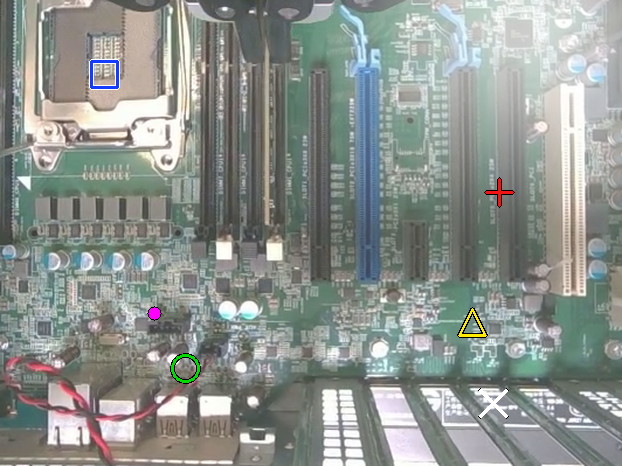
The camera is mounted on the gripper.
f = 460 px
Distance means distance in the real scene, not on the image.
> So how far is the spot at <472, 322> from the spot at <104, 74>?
19.7 centimetres.
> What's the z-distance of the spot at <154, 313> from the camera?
20.5 centimetres.
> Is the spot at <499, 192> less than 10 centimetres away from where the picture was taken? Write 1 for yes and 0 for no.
0
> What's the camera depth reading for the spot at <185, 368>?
20.4 centimetres.
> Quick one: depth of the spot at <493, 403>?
20.2 centimetres.
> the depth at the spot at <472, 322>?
20.2 centimetres.
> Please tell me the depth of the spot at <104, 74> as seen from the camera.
20.2 centimetres.
